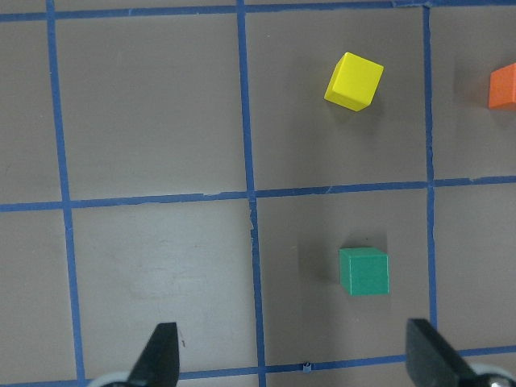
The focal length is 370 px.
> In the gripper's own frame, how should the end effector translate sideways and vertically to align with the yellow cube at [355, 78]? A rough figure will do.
10 centimeters right, 16 centimeters up
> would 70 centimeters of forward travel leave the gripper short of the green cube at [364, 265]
no
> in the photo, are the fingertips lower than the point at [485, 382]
no
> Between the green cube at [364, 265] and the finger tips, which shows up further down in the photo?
the finger tips
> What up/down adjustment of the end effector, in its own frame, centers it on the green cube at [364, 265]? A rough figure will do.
6 centimeters down
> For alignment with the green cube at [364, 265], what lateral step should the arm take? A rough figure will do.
11 centimeters right
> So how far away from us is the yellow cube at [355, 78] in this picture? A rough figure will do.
44 centimeters
